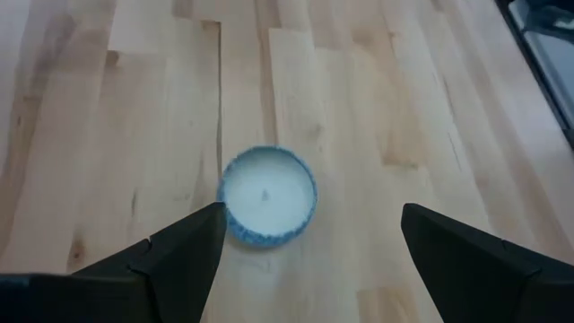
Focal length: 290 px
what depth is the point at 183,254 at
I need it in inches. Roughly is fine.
Roughly 3 in
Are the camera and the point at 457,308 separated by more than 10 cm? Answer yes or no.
No
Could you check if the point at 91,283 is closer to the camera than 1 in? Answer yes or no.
No
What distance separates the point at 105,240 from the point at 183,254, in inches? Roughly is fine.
Roughly 6 in
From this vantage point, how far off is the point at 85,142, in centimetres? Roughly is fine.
Roughly 22 cm
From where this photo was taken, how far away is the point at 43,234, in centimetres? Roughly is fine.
Roughly 18 cm
